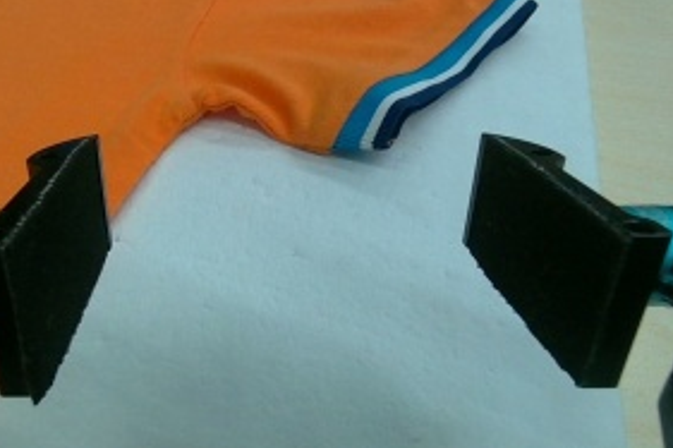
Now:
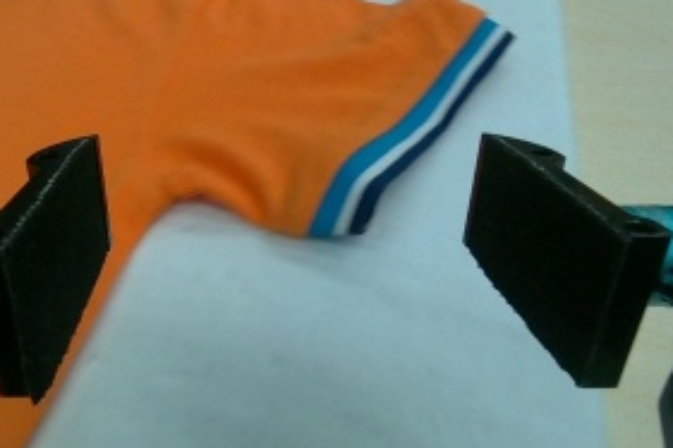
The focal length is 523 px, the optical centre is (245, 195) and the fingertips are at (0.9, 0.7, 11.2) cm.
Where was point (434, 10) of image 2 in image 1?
out of view
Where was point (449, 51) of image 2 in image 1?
[474, 11]
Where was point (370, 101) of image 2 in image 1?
[395, 48]
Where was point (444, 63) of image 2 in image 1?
[469, 21]
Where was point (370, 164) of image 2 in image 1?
[397, 90]
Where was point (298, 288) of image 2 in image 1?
[320, 194]
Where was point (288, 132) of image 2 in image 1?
[317, 65]
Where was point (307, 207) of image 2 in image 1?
[334, 122]
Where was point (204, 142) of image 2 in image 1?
[235, 68]
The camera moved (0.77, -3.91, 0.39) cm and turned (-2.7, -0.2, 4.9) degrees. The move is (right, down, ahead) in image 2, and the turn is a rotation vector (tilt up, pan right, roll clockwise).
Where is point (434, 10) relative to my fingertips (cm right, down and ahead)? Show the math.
Same point in image 1: out of view, so can't triangulate
Estimated depth ~ 23.2 cm
Right of the camera = (x - centre x) * depth / focal length = (434 - 245) * 23.2 / 523 = 8.4 cm
Down from the camera = (y - centre y) * depth / focal length = (10 - 195) * 23.2 / 523 = -8.2 cm
From the fingertips = (right, down, depth) - fingertips = (8.4, -8.2, 23.2) - (0.9, 0.7, 11.2) = (7.5, -8.9, 12.0) cm
Would closing now pinch that exact spot? no
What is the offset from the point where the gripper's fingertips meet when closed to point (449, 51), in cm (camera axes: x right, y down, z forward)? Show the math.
Same point in image 1: (474, 11)
Lens distortion: small
Corrected for the turn = (474, 11) rotated by (2.7, 0.2, -4.9) degrees = (463, -37)
Disparity in y = -37 - 51 = -88 px
Pixels from centre = -37 - 195 = -232 px
Depth = (focal length * move down - pixels from centre * move ahead) / disparity = (523 * (-3.91) - (-232) * 0.39) / (-88) = (-2044.93 - (-90.48)) / (-88) = -1954.45 / (-88) = 22.2 cm
Right of the camera = (x - centre x) * depth / focal length = (449 - 245) * 22.2 / 523 = 8.7 cm
Down from the camera = (y - centre y) * depth / focal length = (51 - 195) * 22.2 / 523 = -6.1 cm
From the fingertips = (right, down, depth) - fingertips = (8.7, -6.1, 22.2) - (0.9, 0.7, 11.2) = (7.8, -6.8, 11.0) cm
Would closing now pinch that exact spot? no
